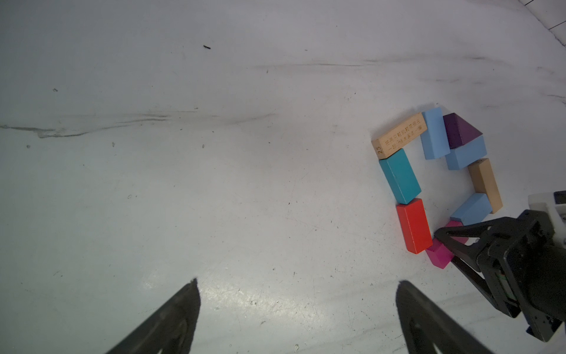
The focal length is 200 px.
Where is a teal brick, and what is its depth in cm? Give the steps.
Position in the image: (396, 166)
Endpoints: (391, 155), (411, 200)
Size in pixels = sqrt((411 - 391)^2 + (200 - 155)^2) = 49 px
Real size ≈ 5.9 cm
Depth = focal length * real size / size in pixels = 200 * 5.9 / 49 = 24.1 cm
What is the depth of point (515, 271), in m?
0.175
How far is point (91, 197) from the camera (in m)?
0.168
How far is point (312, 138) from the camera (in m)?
0.224
